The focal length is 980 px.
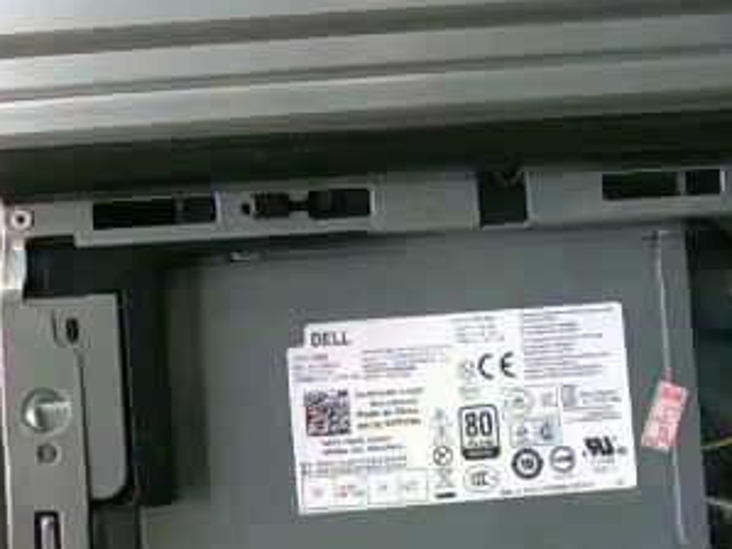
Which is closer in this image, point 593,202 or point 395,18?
point 593,202

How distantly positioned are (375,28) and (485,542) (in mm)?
243

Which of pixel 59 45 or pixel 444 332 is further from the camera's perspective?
pixel 59 45

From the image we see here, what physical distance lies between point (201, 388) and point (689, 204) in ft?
0.380

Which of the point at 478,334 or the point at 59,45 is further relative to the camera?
the point at 59,45

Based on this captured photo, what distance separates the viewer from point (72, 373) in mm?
201

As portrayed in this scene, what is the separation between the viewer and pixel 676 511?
22.3 centimetres

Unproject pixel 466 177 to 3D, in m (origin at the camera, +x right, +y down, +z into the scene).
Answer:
(0.022, -0.021, 0.219)

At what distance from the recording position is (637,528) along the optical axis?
222 millimetres

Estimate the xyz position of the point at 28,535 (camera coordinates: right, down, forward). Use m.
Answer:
(-0.071, 0.055, 0.195)

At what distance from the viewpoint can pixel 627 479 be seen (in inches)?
8.78

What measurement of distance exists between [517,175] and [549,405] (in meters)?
0.052

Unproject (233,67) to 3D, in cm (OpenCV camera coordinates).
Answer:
(-5.3, -8.1, 39.3)

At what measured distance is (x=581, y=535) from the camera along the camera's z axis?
220 mm

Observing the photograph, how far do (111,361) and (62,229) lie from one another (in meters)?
0.031

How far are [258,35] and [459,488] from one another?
0.236 metres

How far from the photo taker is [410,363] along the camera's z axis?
0.727 feet

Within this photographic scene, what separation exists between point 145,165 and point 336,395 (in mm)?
66

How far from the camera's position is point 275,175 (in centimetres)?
21.3

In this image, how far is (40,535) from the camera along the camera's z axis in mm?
195

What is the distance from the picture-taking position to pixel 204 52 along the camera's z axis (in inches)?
15.45
